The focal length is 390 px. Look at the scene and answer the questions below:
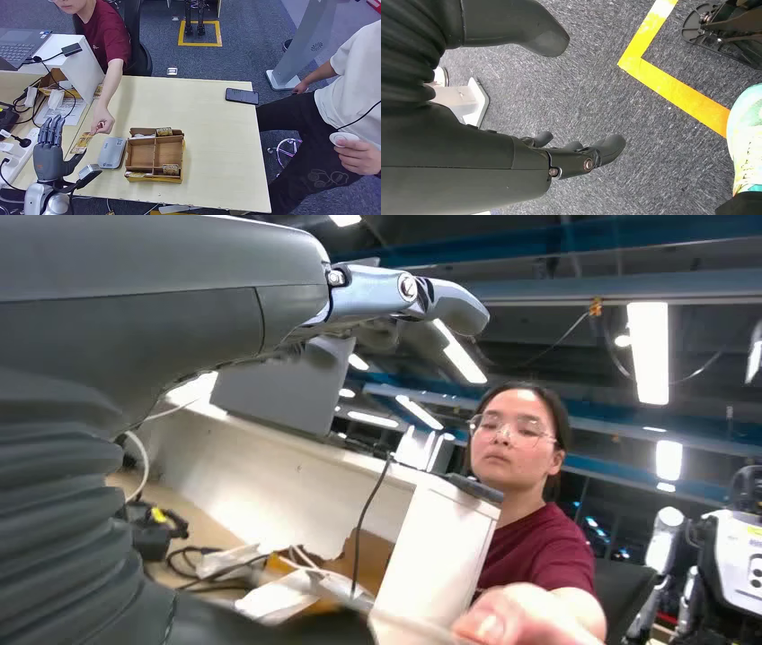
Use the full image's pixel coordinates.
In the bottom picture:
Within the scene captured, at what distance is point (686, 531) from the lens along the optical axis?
178.4 cm
